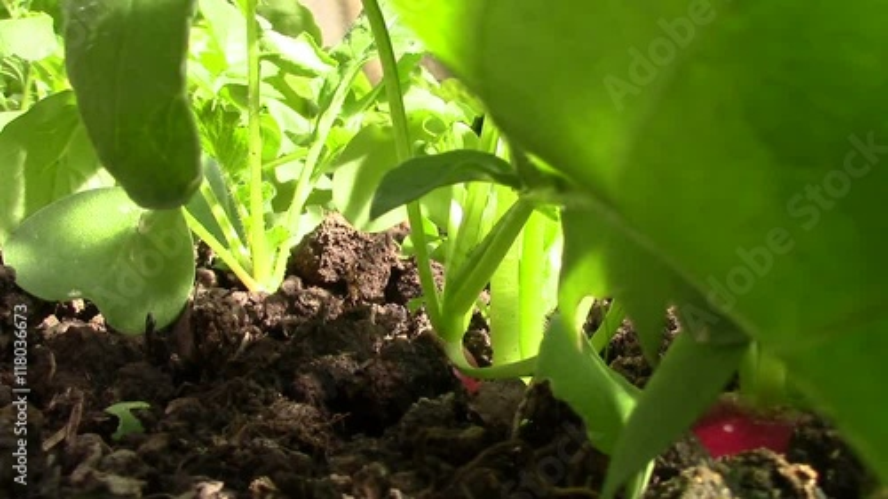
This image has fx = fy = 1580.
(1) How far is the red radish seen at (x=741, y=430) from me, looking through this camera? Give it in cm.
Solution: 25.0 cm
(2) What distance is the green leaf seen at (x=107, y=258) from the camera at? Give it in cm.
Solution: 28.0 cm
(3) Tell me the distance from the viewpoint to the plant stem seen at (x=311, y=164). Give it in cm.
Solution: 33.8 cm
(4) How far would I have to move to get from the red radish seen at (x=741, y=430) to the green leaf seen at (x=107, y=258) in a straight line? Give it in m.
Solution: 0.114 m
